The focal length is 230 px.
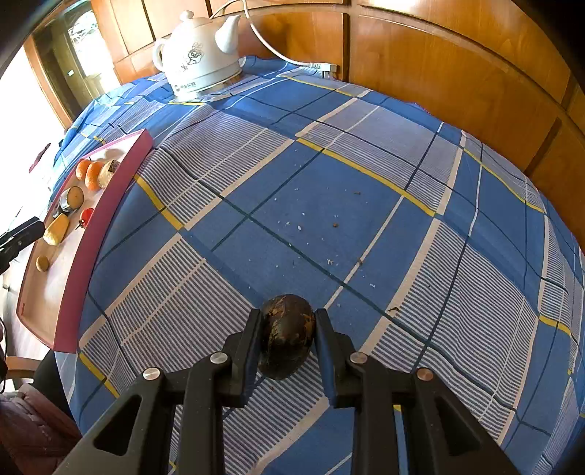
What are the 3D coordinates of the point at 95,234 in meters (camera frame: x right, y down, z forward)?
(-0.204, -0.022, 0.172)

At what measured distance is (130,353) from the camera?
132mm

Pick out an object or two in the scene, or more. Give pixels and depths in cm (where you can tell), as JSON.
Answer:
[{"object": "tray", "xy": [84, 256]}, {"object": "chair seat", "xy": [29, 431]}, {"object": "blue checked cloth", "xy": [329, 190], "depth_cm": 19.4}, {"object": "dark brown round fruit", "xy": [289, 334], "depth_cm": 10.3}]

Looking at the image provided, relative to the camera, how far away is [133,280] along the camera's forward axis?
0.164m

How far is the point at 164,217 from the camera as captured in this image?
19.2 centimetres

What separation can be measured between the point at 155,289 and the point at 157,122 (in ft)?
1.044

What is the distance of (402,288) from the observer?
0.492 ft

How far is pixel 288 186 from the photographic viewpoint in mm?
199

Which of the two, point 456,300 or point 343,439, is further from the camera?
point 456,300

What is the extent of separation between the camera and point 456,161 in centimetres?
20.4

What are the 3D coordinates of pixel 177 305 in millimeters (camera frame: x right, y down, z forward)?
(-84, 38, 154)

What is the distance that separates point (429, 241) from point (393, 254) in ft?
0.131

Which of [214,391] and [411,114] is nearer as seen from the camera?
[214,391]

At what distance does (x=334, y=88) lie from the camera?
291 millimetres

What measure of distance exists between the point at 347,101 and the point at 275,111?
11.2 centimetres

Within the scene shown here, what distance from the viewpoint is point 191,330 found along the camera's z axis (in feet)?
0.475

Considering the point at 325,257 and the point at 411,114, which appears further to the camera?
the point at 411,114

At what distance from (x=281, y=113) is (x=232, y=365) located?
294 mm
